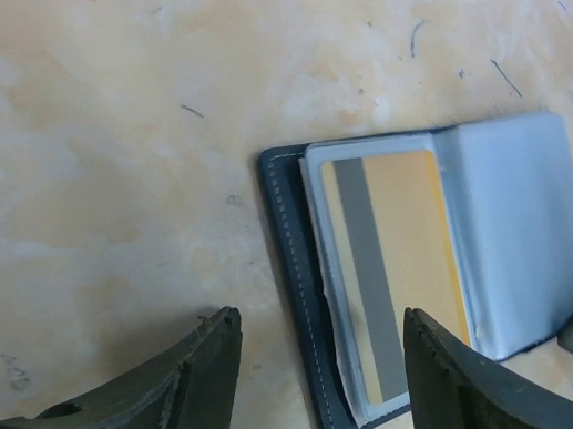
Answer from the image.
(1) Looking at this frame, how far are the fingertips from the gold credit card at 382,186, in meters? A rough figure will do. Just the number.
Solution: 0.06
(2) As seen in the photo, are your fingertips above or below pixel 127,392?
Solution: above
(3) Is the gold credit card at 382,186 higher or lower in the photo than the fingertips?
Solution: higher
